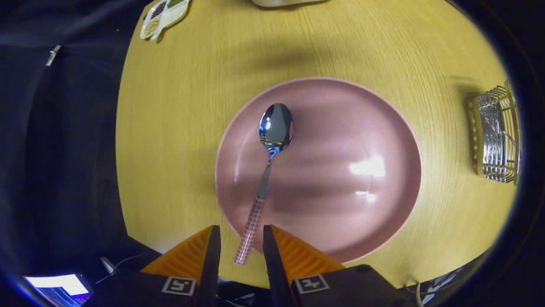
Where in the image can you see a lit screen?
(56, 288)

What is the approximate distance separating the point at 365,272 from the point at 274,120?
0.579 feet

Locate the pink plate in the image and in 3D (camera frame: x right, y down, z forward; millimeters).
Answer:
(368, 128), at (98, -29, 180)

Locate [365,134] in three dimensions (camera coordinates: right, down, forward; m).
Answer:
(0.095, -0.021, 0.182)

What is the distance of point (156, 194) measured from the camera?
0.30m

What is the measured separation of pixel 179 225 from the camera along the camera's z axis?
0.920ft

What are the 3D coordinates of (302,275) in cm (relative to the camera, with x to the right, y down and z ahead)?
(1.8, 7.0, 7.9)

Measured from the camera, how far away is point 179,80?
0.27 m

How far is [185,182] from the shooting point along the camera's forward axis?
27.1 cm

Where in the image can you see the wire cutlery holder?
(495, 136)

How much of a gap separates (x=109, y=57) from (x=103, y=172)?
0.57 meters

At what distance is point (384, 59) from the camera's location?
6.73 inches

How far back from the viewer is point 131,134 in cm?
32.5

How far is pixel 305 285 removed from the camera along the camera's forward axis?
0.07 m

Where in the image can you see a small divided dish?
[166, 12]

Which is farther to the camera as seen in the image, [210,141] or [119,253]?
[119,253]

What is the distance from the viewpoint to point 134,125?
12.68 inches

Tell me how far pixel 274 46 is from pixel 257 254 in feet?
1.03

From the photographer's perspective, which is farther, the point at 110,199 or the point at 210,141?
the point at 110,199

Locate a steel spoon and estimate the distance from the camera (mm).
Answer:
(267,169), 217 mm

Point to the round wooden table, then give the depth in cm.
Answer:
[177, 128], 27.5 cm

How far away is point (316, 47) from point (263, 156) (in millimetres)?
166

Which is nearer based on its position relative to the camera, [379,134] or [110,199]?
[379,134]
